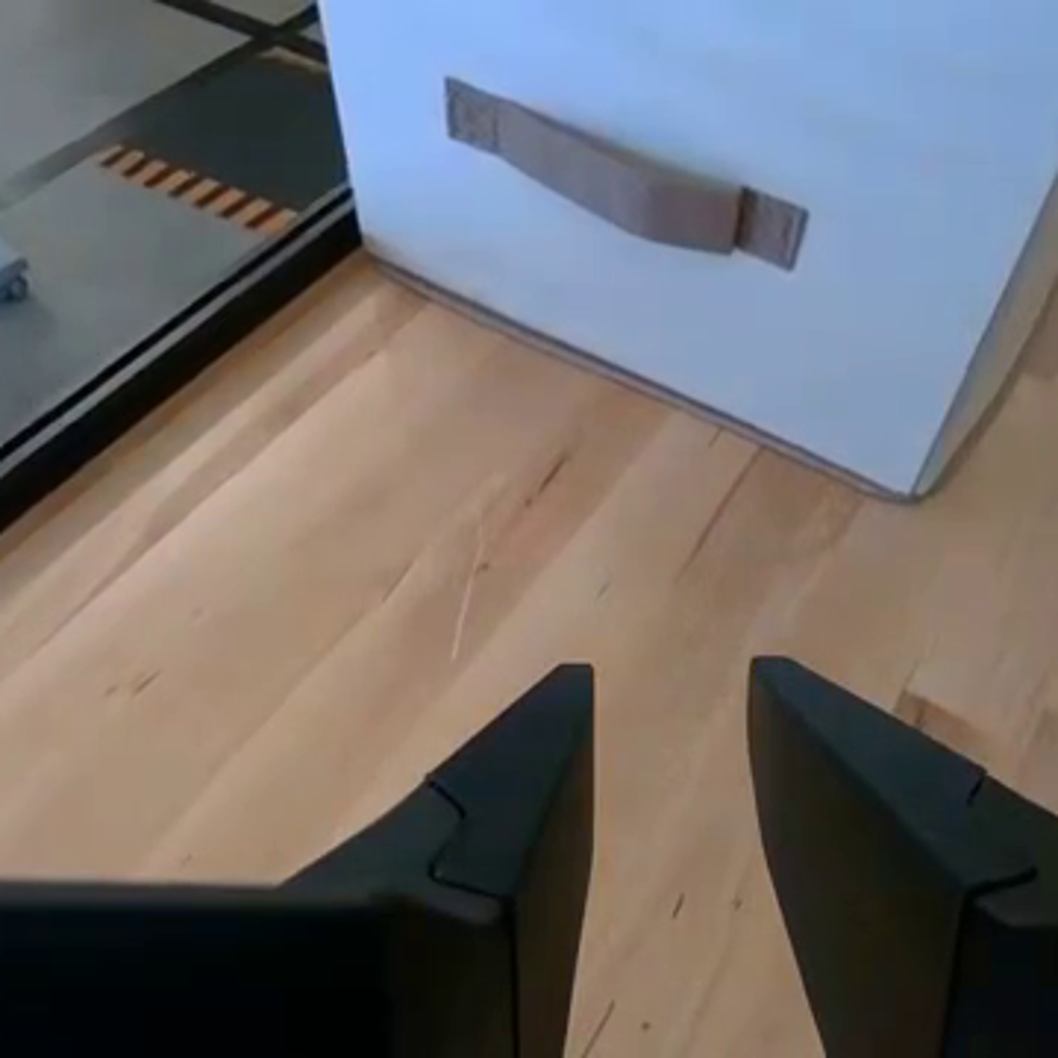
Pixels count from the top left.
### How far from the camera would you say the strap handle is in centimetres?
32.7 centimetres

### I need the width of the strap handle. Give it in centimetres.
2.6 centimetres

